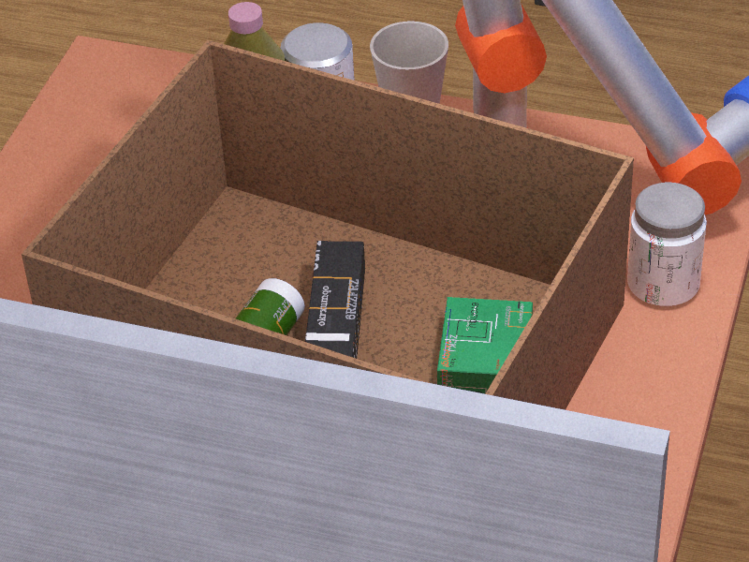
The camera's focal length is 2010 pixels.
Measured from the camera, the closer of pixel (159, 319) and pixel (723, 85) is pixel (159, 319).
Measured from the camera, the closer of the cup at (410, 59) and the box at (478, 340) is the box.
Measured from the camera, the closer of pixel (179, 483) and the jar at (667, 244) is pixel (179, 483).
